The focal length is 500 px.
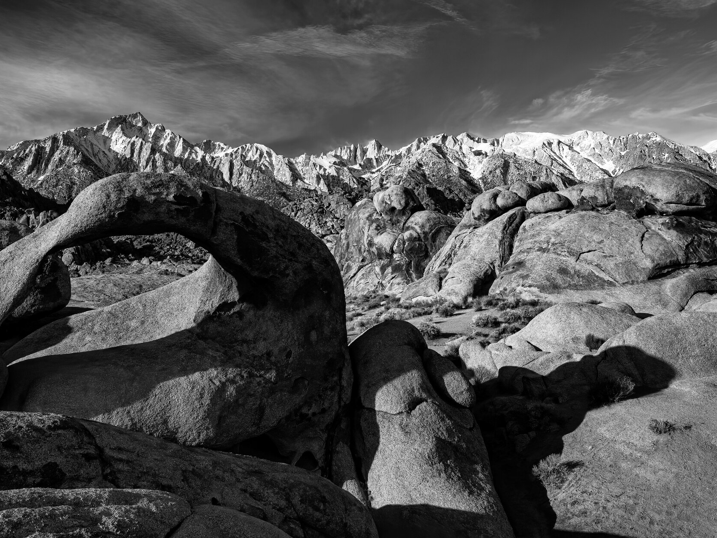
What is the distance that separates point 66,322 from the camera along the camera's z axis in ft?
28.5

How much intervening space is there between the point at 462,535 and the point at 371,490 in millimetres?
1720

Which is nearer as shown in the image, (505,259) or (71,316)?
(71,316)

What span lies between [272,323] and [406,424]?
3.14 metres

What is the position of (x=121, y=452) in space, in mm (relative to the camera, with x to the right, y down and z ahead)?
(-2522, 1959, 5277)

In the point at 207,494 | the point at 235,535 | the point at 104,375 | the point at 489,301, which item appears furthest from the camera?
the point at 489,301

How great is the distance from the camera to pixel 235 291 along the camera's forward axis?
8913mm

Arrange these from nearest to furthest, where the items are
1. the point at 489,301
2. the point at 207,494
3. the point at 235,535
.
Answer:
the point at 235,535 → the point at 207,494 → the point at 489,301

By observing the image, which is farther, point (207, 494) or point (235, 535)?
point (207, 494)

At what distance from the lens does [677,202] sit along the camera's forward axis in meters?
28.1

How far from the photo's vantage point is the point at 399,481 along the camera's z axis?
875 cm

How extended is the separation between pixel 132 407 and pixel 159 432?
0.55 m

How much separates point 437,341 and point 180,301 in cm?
1337

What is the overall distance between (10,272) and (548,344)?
45.2 ft

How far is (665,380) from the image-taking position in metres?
11.8

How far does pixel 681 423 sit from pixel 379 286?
3487 cm

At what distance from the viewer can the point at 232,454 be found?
6736mm

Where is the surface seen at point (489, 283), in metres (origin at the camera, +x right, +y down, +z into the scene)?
(7.91, 0.88, 30.71)

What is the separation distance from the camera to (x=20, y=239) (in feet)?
24.8

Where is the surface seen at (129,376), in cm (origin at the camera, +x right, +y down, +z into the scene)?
(-353, 166, 763)

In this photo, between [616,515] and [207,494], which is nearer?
[207,494]

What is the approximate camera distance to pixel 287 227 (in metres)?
9.01

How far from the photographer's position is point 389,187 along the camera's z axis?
5331 centimetres
